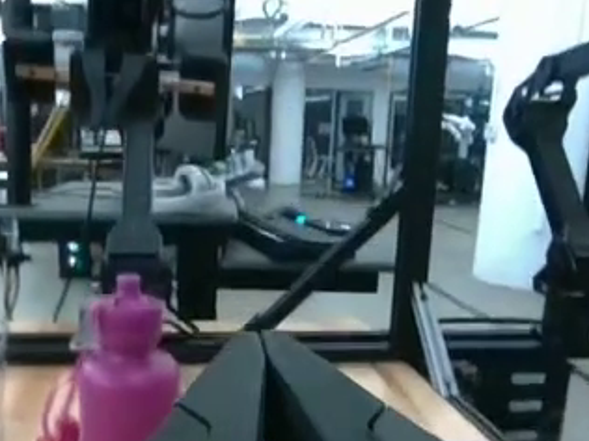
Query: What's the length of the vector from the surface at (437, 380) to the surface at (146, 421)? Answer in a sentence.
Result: Measured in 3D, the distance from the surface at (437, 380) to the surface at (146, 421) is 0.5 m.
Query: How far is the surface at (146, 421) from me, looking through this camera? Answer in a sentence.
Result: From where the picture was taken, the surface at (146, 421) is about 0.4 m away.
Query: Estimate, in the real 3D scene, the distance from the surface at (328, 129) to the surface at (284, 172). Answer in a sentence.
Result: The surface at (328, 129) and the surface at (284, 172) are 0.5 m apart.
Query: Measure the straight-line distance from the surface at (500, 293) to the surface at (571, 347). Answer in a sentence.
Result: In the real scene, the surface at (500, 293) and the surface at (571, 347) are separated by 3.5 m, point to point.
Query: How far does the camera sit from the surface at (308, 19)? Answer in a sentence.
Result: The camera is separated from the surface at (308, 19) by 5.1 m.
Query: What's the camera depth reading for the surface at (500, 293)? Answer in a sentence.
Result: The distance between the lens and the surface at (500, 293) is 4.3 m.
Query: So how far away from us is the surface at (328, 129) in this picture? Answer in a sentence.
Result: The depth of the surface at (328, 129) is 4.7 m.
